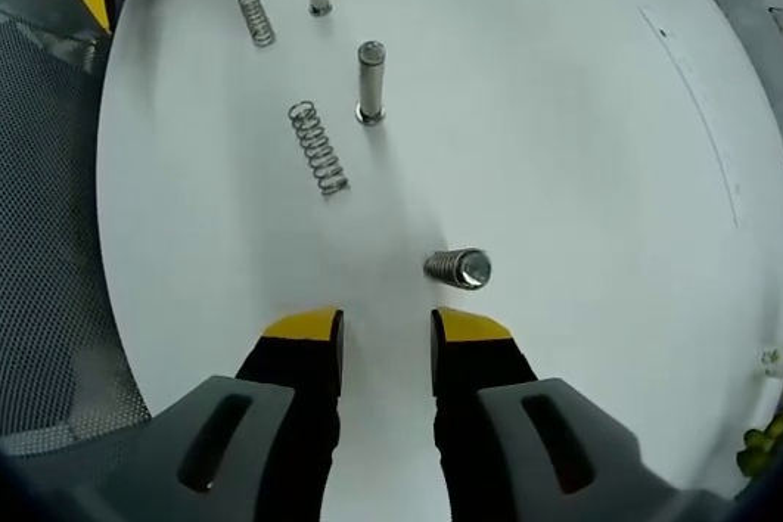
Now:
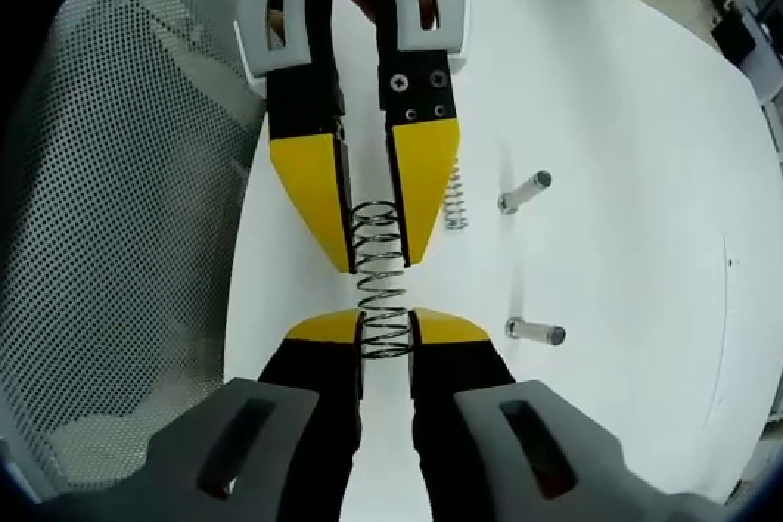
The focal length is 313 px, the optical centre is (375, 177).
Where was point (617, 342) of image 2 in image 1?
[534, 107]
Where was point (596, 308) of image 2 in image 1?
[476, 72]
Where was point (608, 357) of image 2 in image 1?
[531, 126]
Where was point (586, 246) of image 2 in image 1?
[429, 19]
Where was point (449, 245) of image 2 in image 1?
[260, 62]
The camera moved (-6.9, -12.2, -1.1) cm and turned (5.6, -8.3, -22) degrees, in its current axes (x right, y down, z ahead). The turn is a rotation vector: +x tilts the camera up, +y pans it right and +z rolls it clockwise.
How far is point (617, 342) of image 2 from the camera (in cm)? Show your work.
Match in image 1: (534, 107)
Lens distortion: too large to triangulate
Depth by eye: about 17.7 cm
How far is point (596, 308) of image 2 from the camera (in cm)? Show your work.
Match in image 1: (476, 72)
Lens distortion: too large to triangulate
Depth by eye: about 19.0 cm
